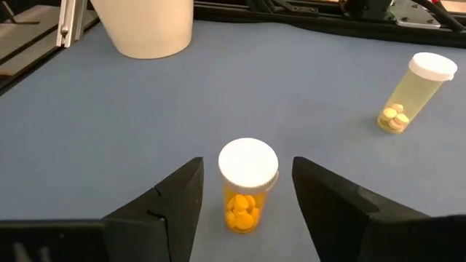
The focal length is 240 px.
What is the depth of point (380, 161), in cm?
18.2
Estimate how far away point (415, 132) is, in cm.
20.4
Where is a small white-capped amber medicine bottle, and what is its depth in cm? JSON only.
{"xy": [248, 160], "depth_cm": 10.7}
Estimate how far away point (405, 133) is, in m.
0.203
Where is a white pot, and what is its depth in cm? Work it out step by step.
Position in the image: (148, 25)
Opposite edges: (105, 29), (191, 29)
Apparent span = 191 - 105 = 86 px
Real span: about 9.5 cm
Distance = focal length * real span / apparent span = 240 * 9.5 / 86 = 26.5 cm
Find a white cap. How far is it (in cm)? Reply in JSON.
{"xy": [431, 65], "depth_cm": 16.4}
